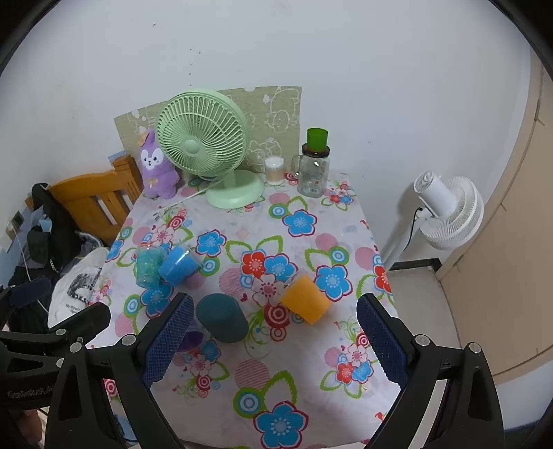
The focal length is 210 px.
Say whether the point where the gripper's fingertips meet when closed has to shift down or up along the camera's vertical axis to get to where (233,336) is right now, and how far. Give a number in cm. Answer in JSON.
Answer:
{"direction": "down", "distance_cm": 12.5}

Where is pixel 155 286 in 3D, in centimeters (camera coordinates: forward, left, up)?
(39.4, 25.6, -10.8)

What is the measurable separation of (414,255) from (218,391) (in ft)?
4.290

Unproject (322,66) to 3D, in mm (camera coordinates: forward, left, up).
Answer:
(419, -126, 450)

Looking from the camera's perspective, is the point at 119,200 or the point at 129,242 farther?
the point at 119,200

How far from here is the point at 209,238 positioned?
1.631 ft

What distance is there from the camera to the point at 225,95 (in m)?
0.481

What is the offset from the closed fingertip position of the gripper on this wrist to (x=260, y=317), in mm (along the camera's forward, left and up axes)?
(239, 27, -113)

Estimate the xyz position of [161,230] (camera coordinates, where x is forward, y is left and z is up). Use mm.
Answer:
(522, 308, 16)

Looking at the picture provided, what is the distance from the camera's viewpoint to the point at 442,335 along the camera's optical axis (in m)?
0.903

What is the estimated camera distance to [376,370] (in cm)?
28.9

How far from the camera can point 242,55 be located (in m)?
0.395

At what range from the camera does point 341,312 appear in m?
0.369

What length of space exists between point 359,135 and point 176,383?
0.786 meters

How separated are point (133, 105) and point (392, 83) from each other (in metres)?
0.780

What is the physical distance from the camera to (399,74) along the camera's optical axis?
402mm

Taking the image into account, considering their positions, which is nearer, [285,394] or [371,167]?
[285,394]

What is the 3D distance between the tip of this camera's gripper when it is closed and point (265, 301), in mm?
277

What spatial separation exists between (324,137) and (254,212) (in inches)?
10.23

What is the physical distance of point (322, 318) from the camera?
1.190 feet

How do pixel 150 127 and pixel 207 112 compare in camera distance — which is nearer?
pixel 207 112

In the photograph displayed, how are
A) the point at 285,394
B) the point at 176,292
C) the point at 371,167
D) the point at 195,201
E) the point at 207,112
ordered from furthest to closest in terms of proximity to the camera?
the point at 371,167 > the point at 195,201 > the point at 176,292 > the point at 207,112 > the point at 285,394

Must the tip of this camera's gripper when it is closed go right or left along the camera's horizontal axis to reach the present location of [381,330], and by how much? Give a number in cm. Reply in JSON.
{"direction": "right", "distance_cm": 4.7}

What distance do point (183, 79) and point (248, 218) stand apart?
0.443 meters

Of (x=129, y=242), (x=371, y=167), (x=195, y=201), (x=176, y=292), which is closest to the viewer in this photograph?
(x=176, y=292)

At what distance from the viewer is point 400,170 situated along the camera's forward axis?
66.5 cm

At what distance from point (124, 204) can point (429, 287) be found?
1782mm
